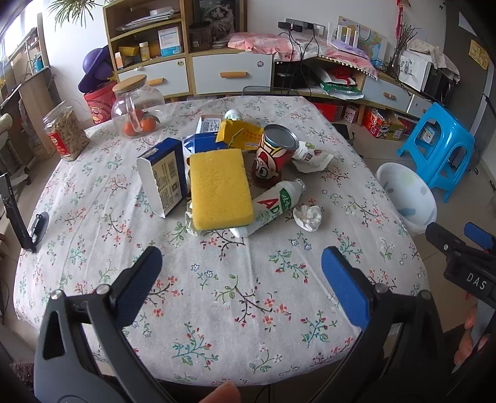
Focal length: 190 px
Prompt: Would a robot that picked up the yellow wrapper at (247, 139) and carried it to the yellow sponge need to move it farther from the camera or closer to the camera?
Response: Closer

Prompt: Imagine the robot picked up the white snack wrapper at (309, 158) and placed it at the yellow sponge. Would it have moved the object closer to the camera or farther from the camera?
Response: Closer

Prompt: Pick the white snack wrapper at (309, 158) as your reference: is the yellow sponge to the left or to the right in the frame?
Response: Left

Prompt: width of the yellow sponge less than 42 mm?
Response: No

